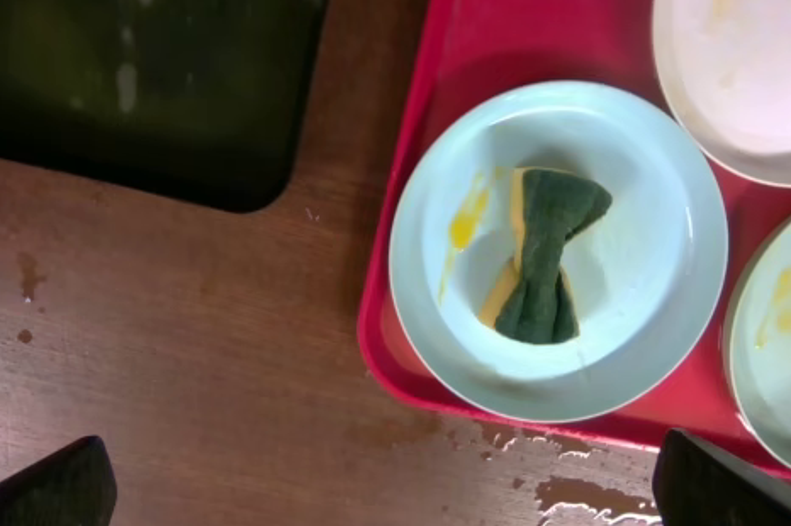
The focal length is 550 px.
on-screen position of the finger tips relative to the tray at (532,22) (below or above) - Below.
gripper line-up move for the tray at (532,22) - Right: 3.1 inches and up: 2.4 inches.
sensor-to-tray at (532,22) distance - 11.7 inches.
